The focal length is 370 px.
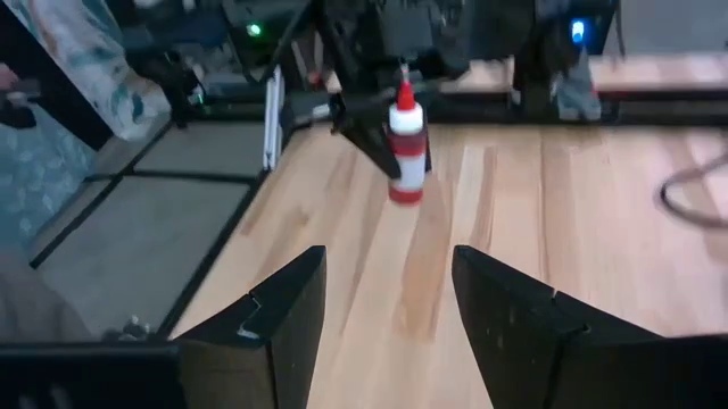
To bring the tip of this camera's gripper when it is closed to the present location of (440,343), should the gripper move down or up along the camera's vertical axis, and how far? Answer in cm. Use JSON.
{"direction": "down", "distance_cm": 11.3}

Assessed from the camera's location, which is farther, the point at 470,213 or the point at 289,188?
the point at 289,188

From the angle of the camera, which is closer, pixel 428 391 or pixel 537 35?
pixel 428 391

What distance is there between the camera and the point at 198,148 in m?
2.205

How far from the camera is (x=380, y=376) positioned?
33.1 centimetres

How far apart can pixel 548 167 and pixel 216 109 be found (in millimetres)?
583

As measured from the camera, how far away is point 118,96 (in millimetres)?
2445

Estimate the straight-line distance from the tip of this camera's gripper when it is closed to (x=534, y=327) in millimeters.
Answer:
48

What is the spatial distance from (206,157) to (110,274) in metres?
0.791

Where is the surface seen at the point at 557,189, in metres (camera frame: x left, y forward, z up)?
(-0.233, 0.438, 0.015)

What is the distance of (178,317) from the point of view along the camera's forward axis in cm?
41.3

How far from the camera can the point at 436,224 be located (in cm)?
43.7

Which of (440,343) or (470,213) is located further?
(470,213)

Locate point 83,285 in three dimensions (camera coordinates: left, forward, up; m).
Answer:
(1.227, 1.607, -0.370)

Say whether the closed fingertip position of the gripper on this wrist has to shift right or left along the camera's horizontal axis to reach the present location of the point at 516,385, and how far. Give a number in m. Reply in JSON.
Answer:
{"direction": "right", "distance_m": 0.020}

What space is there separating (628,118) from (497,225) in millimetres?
245

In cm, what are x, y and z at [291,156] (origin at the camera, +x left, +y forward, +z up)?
(11.1, 58.2, 7.2)

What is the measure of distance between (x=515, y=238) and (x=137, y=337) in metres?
0.405

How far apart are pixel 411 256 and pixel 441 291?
5.5 centimetres

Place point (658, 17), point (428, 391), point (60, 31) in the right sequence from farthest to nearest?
point (658, 17), point (60, 31), point (428, 391)

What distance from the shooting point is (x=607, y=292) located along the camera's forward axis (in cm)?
34.3

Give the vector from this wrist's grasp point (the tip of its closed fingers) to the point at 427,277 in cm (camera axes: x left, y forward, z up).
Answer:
(-5.8, 28.2, -6.2)

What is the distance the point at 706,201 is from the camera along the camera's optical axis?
0.387 meters

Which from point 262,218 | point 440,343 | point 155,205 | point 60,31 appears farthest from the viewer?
point 60,31

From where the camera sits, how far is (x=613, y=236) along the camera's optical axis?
0.380 meters

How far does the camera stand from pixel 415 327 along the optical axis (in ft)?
1.167

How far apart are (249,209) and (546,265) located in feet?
1.237
